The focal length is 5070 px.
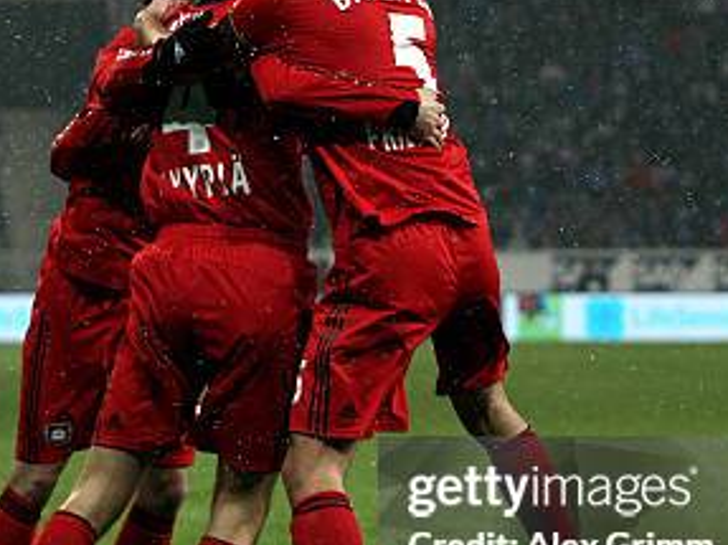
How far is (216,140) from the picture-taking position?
11.7m

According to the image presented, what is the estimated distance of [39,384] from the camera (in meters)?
13.7

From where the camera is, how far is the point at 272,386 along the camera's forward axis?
1178 centimetres

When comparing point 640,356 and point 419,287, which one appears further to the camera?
point 640,356

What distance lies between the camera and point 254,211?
11.7 meters

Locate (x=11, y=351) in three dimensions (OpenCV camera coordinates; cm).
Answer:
(-478, 106, 6864)

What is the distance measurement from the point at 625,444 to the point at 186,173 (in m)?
23.6

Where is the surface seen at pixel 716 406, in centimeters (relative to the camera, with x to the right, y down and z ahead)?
(297, 113, 4286)

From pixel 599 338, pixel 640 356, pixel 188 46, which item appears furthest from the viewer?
pixel 599 338

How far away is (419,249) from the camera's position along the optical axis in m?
11.6

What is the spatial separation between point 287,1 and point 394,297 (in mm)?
715

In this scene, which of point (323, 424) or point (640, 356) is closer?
point (323, 424)

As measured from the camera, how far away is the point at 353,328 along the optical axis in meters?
11.4

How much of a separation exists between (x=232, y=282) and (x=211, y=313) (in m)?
0.08

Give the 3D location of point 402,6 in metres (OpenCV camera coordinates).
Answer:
(0.09, -0.62, 11.73)

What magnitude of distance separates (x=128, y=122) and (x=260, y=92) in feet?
3.62

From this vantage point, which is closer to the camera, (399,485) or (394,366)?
(394,366)

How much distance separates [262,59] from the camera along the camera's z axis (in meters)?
11.5

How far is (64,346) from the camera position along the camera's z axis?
44.7 ft

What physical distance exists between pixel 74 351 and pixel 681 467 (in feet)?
64.1

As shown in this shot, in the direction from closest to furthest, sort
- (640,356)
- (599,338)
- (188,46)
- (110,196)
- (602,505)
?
1. (188,46)
2. (110,196)
3. (602,505)
4. (640,356)
5. (599,338)

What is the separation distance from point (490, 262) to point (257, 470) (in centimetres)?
74

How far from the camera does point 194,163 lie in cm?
1176
